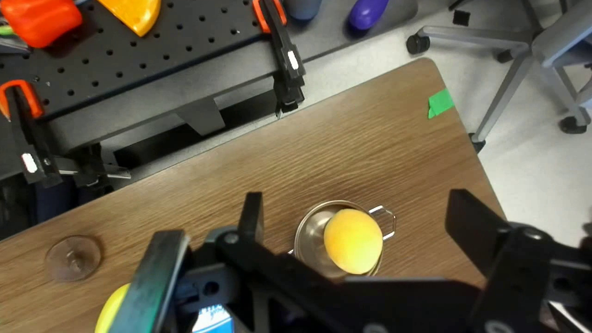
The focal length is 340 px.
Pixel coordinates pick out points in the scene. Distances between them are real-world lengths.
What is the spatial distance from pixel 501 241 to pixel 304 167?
28.6 centimetres

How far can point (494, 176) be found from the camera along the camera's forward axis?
43.83 inches

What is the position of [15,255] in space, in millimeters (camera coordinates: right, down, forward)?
(-304, 95, 366)

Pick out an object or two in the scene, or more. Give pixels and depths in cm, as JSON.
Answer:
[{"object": "pot", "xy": [310, 243], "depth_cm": 39.3}, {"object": "orange plushy", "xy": [354, 242], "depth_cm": 35.3}]

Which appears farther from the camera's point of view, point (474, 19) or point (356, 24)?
point (474, 19)

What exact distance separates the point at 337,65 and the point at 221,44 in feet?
2.561

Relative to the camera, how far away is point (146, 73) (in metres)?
0.362

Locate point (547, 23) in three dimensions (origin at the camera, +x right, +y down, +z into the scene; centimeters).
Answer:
(85.7, -49.6, 116.4)

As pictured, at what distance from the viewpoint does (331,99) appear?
408 mm

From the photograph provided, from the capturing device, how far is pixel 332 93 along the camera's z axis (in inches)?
42.70

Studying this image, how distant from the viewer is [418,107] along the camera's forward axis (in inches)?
16.41

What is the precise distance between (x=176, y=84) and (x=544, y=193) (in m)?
1.228

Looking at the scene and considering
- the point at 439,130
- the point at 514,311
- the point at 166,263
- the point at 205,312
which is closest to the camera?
the point at 514,311

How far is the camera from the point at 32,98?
345mm

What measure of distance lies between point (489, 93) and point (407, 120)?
2.954ft

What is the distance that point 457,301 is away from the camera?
9.0 centimetres

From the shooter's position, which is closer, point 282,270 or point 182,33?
point 282,270

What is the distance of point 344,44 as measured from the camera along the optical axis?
395mm
